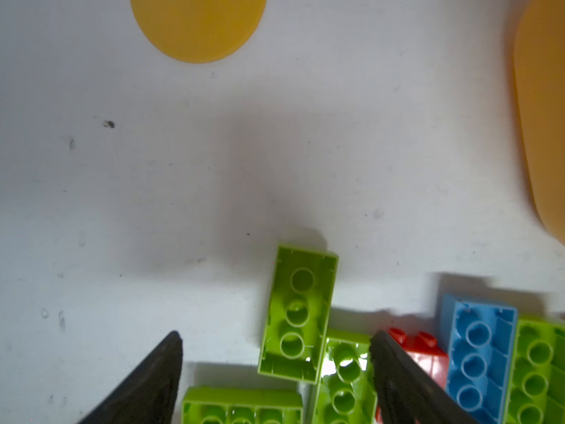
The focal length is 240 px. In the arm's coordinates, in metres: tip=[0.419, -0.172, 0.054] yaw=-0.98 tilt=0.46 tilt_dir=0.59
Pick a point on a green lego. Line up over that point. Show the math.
Green lego: at (209, 405)
Spot straight below the gripper: (273, 309)
Gap right in the picture ≈ -0.036 m
Gap up in the picture ≈ -0.050 m
Picture right, in the arm's axes = (cos(yaw), sin(yaw)) = (cos(-0.98), sin(-0.98)) = (0.557, -0.830)
Picture up, in the arm's axes = (-sin(yaw), cos(yaw)) = (0.830, 0.557)
Move = gap right * picture right + gap up * picture up = -0.036 * (0.557, -0.830) + (-0.050) * (0.830, 0.557) = (-0.062, 0.002) m
Goal = tip + move = (0.419, -0.172) + (-0.062, 0.002) = (0.357, -0.170) m
Length of the move = sqrt((-0.062)^2 + 0.002^2) = 0.062 m
Already lined up (within 0.02 m)? 0.062 >= 0.02, so no
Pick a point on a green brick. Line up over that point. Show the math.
Green brick: at (303, 278)
Spot straight below the gripper: (273, 309)
Gap right in the picture ≈ 0.016 m
Gap up in the picture ≈ 0.016 m
Picture right, in the arm's axes = (cos(yaw), sin(yaw)) = (cos(-0.98), sin(-0.98)) = (0.557, -0.830)
Picture up, in the arm's axes = (-sin(yaw), cos(yaw)) = (0.830, 0.557)
Move = gap right * picture right + gap up * picture up = 0.016 * (0.557, -0.830) + 0.016 * (0.830, 0.557) = (0.022, -0.004) m
Goal = tip + move = (0.419, -0.172) + (0.022, -0.004) = (0.441, -0.176) m
Length of the move = sqrt(0.022^2 + (-0.004)^2) = 0.022 m
Already lined up (within 0.02 m)? 0.022 >= 0.02, so no
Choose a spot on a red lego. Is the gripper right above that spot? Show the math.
Red lego: at (421, 348)
Spot straight below the gripper: (273, 309)
Gap right in the picture ≈ 0.077 m
Gap up in the picture ≈ -0.018 m
Picture right, in the arm's axes = (cos(yaw), sin(yaw)) = (cos(-0.98), sin(-0.98)) = (0.557, -0.830)
Picture up, in the arm's axes = (-sin(yaw), cos(yaw)) = (0.830, 0.557)
Move = gap right * picture right + gap up * picture up = 0.077 * (0.557, -0.830) + (-0.018) * (0.830, 0.557) = (0.028, -0.074) m
Goal = tip + move = (0.419, -0.172) + (0.028, -0.074) = (0.447, -0.246) m
Length of the move = sqrt(0.028^2 + (-0.074)^2) = 0.079 m
Lined up (within 0.02 m)? 0.079 >= 0.02, so no
